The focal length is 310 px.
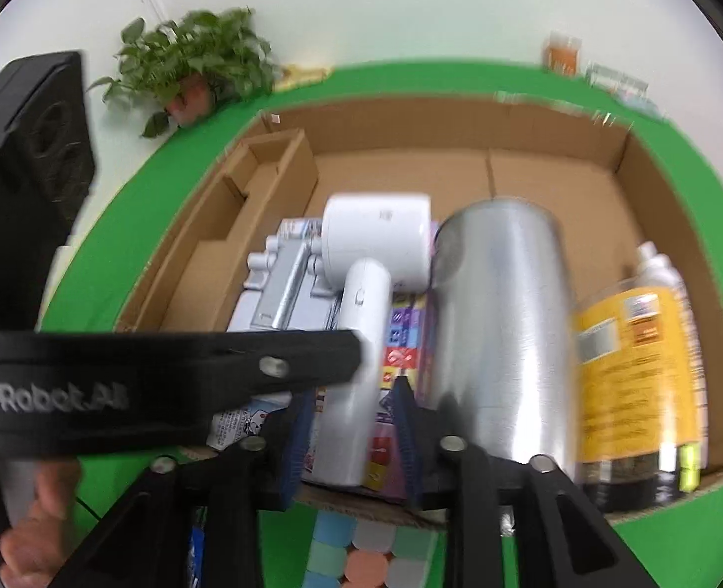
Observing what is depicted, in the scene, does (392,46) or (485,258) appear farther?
(392,46)

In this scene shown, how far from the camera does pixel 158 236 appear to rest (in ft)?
1.24

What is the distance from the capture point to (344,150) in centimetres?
32.4

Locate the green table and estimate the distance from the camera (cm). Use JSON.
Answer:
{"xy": [152, 169], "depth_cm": 57.1}

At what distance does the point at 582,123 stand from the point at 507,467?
33.2cm

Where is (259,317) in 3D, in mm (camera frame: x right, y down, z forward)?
(-62, 14, 180)

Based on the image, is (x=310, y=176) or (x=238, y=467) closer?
(x=238, y=467)

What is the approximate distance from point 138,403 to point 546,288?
0.561ft

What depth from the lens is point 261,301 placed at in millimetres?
185

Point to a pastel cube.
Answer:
[376, 557]

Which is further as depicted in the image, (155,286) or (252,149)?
(252,149)

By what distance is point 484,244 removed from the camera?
14.2 centimetres

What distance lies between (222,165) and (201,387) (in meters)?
0.25

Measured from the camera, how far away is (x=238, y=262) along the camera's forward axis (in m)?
0.20

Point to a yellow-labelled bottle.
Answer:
[634,358]

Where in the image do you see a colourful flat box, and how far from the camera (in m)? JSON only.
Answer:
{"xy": [401, 358], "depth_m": 0.156}

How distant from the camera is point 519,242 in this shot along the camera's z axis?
13.8 cm

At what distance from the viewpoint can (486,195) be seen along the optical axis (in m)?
0.26

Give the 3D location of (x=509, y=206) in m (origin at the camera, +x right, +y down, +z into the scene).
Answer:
(0.079, -0.047, 0.147)

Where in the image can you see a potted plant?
(192, 60)

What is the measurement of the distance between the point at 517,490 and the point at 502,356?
61 millimetres

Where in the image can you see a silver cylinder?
[500, 323]

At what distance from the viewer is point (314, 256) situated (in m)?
0.20
